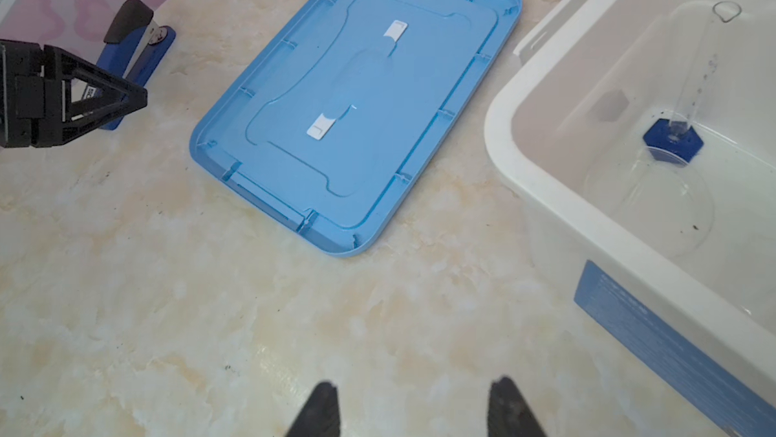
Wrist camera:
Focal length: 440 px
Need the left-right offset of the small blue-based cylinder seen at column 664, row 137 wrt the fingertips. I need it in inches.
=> right: 8.6
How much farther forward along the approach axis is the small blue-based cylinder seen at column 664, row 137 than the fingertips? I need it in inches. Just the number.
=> 10.6
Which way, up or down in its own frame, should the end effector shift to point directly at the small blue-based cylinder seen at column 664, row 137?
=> down
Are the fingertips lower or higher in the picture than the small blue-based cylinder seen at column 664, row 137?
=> lower
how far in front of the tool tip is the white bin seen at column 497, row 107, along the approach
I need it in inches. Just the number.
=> 5.5
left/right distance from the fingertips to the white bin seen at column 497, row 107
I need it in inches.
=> right: 1.8
